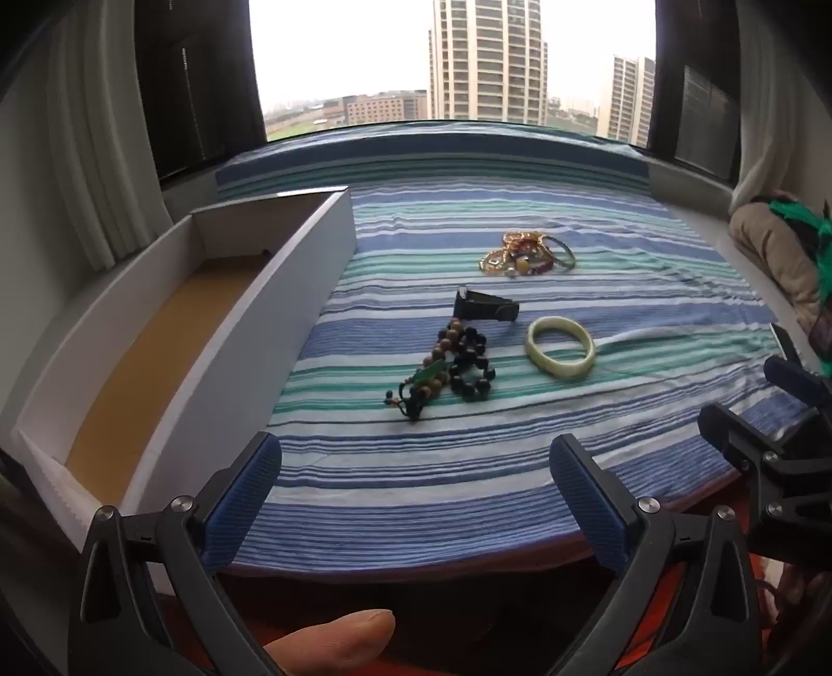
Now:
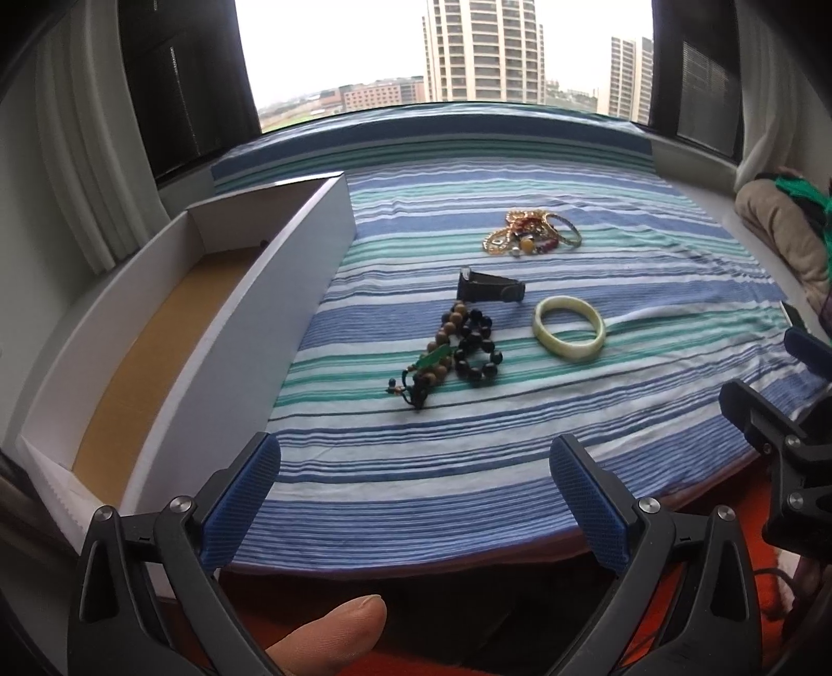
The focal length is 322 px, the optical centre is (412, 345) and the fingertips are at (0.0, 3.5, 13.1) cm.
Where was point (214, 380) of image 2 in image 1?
[219, 384]
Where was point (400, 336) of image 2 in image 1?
[397, 350]
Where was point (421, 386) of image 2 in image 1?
[416, 398]
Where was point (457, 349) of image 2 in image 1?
[452, 365]
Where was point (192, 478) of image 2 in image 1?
[193, 479]
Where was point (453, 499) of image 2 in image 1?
[445, 507]
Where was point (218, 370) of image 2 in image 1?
[223, 375]
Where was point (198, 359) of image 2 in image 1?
[206, 363]
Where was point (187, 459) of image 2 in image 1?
[190, 459]
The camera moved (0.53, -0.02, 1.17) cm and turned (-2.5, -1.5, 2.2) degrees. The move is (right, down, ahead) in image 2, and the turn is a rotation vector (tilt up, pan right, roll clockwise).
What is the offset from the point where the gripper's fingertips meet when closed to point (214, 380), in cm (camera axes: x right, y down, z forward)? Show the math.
Match in image 1: (219, 384)
Lens distortion: too large to triangulate
Depth ≈ 18.5 cm
Right of the camera ≈ -13.3 cm
Down from the camera ≈ 2.4 cm
Offset = (right, down, depth) - fingertips = (-13.3, 2.4, 18.5) - (0.0, 3.5, 13.1) = (-13.3, -1.1, 5.4) cm
Between the fingers? no
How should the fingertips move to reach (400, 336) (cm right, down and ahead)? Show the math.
Match in image 1: (397, 350)
Lens distortion: small
Corrected for the turn = (397, 350) rotated by (2.5, 1.5, -2.2) degrees = (405, 336)
Shift in x = 405 - 400 = 5 px, too small to triangulate
Depth ≈ 30.4 cm
Right of the camera = (x - centre x) × depth / focal length = (400 - 412) × 30.4 / 322 = -1.1 cm
Down from the camera = (y - centre y) × depth / focal length = (336 - 345) × 30.4 / 322 = -0.8 cm
Offset = (right, down, depth) - fingertips = (-1.1, -0.8, 30.4) - (0.0, 3.5, 13.1) = (-1.1, -4.3, 17.3) cm
Between the fingers? no
